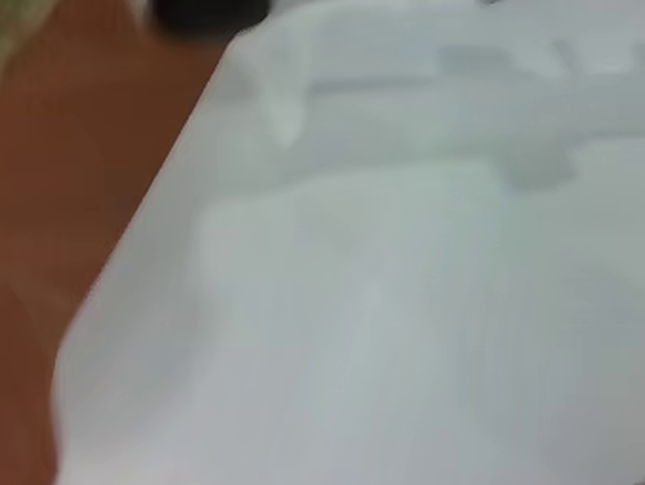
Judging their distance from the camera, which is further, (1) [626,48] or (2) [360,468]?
(1) [626,48]

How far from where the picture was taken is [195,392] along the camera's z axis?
0.510 meters

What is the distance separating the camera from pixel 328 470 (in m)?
0.497

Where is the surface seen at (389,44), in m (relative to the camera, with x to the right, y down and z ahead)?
(0.039, -0.116, 0.670)

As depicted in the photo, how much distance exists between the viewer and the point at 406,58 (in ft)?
2.190

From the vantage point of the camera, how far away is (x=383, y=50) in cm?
66.6

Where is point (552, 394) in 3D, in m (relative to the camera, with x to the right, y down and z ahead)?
(0.109, 0.073, 0.545)

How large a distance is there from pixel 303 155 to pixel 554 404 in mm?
183

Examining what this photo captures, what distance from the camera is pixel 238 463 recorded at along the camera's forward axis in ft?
1.615

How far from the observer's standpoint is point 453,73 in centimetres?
66.6

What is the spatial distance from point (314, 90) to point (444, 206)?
10.1 cm

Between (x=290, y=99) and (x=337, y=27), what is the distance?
0.070 metres

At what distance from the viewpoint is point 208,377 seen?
515 mm

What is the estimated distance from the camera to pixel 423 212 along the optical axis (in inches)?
23.46

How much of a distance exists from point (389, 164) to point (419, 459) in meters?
0.171

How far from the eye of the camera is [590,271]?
595 mm

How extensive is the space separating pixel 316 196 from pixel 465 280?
0.087m

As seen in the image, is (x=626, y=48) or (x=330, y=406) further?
(x=626, y=48)

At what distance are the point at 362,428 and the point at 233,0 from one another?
194mm

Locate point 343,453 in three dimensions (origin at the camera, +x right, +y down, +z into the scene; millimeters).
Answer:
(9, 91, 502)
